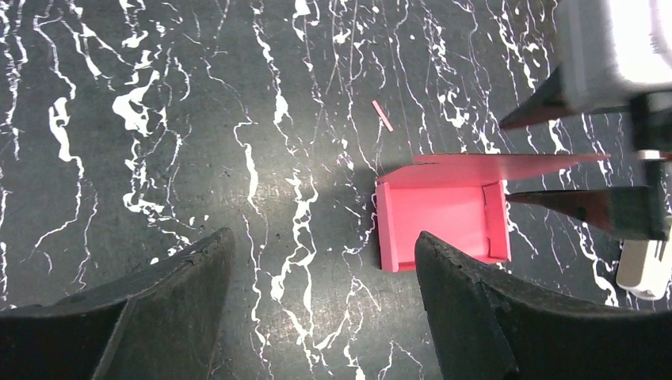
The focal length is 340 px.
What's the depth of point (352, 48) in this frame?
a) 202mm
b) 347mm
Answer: b)
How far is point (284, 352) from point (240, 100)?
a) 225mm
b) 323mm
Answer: a)
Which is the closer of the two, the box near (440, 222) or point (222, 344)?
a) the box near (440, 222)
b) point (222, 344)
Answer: b)
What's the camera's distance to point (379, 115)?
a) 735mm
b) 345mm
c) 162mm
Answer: b)
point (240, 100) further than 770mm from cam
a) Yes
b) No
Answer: b)
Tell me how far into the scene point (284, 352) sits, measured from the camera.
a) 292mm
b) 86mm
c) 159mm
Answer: a)
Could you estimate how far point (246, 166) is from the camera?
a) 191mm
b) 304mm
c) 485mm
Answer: b)
